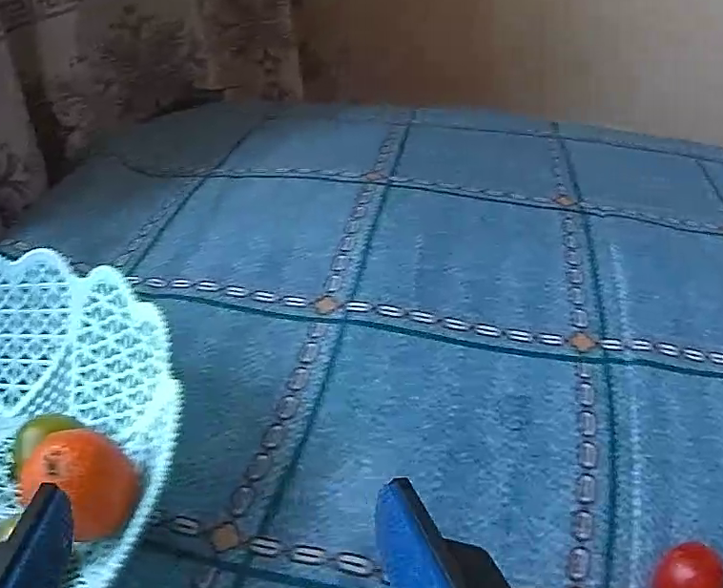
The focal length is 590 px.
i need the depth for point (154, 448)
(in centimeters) 16.9
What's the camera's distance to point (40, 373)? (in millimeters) 235
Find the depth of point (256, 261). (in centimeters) 31.6
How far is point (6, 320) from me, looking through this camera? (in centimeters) 23.9
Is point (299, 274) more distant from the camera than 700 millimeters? No.
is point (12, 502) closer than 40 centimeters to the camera Yes.
